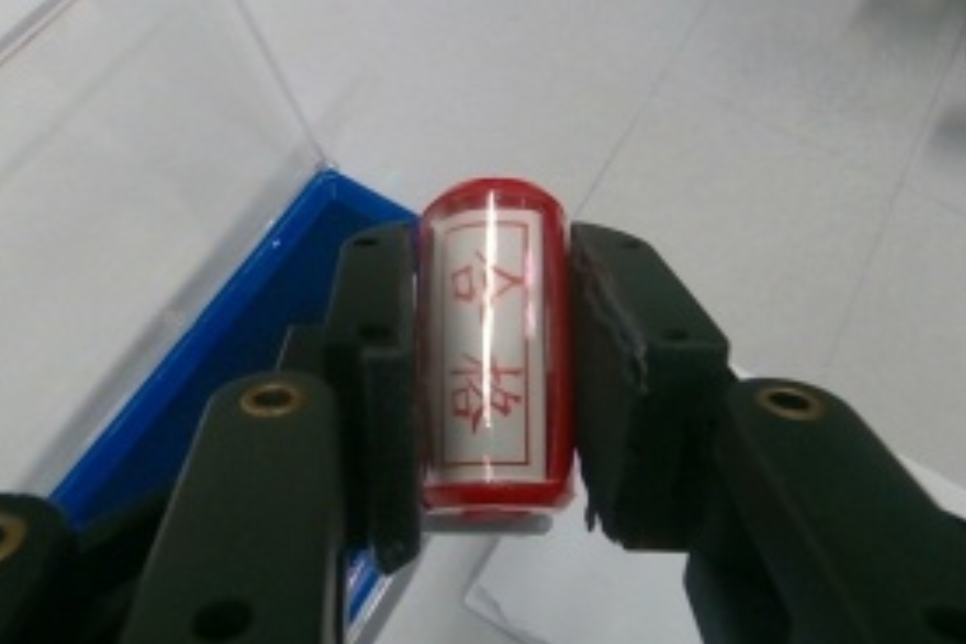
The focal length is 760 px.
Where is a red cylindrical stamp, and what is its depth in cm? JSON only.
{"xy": [495, 362], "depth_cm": 10.1}
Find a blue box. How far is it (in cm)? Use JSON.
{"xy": [225, 351], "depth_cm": 21.3}
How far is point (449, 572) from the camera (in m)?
0.20
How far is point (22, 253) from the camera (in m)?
0.21
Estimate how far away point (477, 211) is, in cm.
10.6
